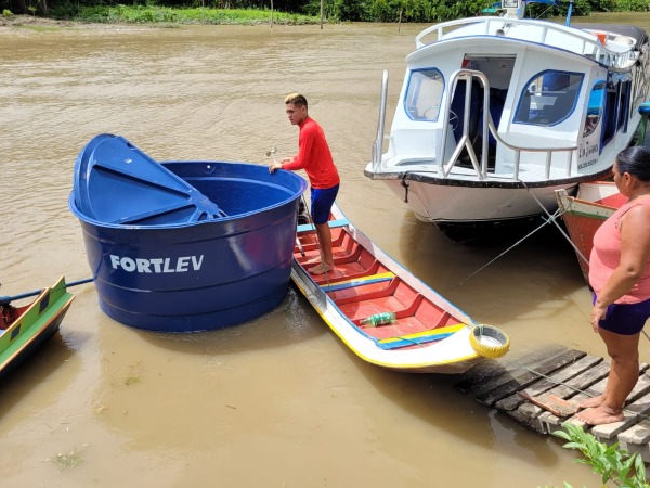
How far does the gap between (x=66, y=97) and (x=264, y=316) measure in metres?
13.6

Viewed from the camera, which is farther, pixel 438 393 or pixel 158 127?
pixel 158 127

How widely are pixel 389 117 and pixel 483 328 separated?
11.8 meters

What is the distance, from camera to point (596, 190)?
7.19 m

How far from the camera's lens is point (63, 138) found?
44.1 ft

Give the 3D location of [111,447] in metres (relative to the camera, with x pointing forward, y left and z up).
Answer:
(4.68, 1.56, -1.48)

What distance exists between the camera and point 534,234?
26.7ft

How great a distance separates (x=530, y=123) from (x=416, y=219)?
7.17 ft

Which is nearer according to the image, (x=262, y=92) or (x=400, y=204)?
(x=400, y=204)

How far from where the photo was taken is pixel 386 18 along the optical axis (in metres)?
49.4

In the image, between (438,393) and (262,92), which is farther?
(262,92)

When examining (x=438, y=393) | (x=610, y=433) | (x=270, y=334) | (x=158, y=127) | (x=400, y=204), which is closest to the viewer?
(x=610, y=433)

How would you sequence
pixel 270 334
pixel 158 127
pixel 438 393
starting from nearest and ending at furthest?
1. pixel 438 393
2. pixel 270 334
3. pixel 158 127

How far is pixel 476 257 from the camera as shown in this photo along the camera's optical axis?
7.75m

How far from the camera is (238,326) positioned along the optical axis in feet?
20.3

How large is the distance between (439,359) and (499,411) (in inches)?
31.0

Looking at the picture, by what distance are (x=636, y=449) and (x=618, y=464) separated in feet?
4.50

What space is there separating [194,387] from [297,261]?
1973mm

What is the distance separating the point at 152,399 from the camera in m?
5.21

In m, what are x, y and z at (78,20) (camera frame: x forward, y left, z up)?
(42.46, 16.33, 14.82)

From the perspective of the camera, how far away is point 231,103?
16.8 m

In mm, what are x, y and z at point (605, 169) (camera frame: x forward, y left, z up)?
(7603, -3298, 874)

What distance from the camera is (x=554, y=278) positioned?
23.6ft
